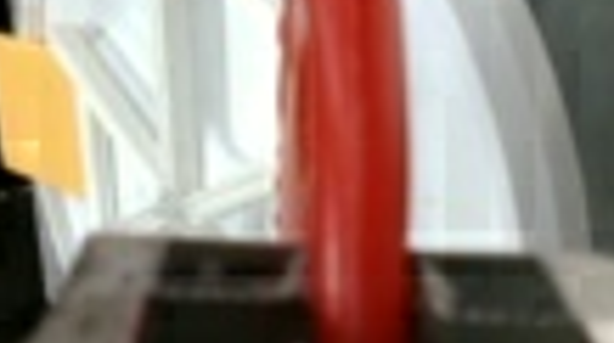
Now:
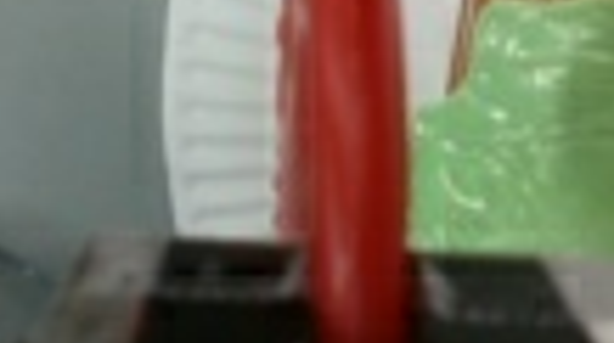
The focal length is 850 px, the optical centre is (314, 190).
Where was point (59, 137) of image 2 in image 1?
out of view
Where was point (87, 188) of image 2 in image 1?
out of view
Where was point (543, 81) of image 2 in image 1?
out of view
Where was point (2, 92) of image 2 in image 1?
out of view
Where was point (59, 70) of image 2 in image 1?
out of view
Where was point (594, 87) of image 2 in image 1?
out of view
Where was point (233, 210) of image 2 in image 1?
out of view
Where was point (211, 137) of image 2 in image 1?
out of view
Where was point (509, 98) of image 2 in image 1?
out of view
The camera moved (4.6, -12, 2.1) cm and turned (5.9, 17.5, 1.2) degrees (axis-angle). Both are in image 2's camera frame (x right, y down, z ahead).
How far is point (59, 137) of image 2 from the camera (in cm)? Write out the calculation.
Same point in image 1: out of view, so can't triangulate
Depth by eye: about 25.1 cm
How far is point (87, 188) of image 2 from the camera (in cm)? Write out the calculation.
Same point in image 1: out of view, so can't triangulate
Depth by eye: about 25.1 cm
